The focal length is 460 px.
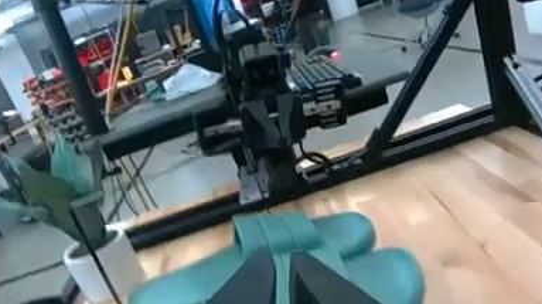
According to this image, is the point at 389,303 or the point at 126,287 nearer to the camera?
the point at 389,303

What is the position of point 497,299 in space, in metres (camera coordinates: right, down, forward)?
(0.205, 0.134, 0.420)

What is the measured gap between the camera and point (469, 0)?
70.0cm

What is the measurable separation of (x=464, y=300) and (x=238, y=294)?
1.364 ft

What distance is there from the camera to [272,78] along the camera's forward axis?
0.582 meters

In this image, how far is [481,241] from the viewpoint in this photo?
19.93 inches

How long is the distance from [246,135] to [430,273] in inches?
10.16

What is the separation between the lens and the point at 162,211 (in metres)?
0.891

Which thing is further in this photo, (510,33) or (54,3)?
(54,3)

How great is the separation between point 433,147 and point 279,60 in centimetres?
33.0

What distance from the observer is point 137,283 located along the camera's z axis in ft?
2.169

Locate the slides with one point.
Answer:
(350, 249)

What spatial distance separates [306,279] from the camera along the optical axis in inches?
3.41

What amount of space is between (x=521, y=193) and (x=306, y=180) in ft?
1.026

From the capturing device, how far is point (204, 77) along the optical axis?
127.6 centimetres

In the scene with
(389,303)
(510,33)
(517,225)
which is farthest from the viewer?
(510,33)

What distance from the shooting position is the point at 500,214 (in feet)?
1.774

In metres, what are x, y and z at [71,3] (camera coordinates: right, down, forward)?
(-0.495, -0.366, 1.129)
